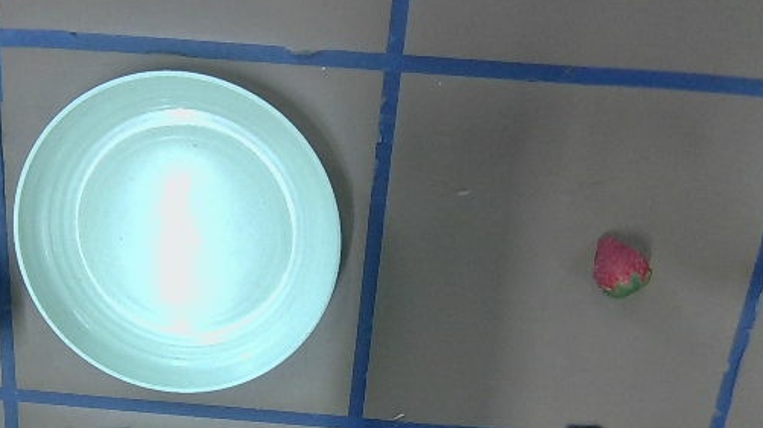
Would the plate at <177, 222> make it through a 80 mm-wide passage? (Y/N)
N
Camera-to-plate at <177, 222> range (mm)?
439 mm
